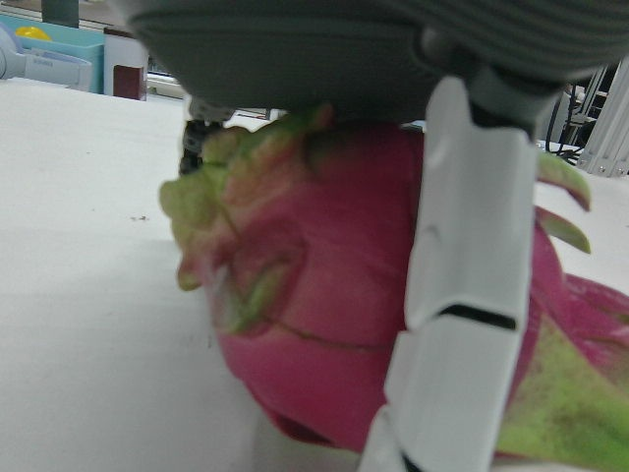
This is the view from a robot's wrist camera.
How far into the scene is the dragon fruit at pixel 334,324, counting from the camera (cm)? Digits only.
9.2
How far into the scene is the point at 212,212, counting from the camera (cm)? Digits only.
12.6
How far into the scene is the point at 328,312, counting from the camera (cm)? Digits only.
9.3
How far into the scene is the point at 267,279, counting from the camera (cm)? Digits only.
9.9
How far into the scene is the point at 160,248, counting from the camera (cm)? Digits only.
25.2
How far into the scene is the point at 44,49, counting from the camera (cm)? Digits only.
66.5
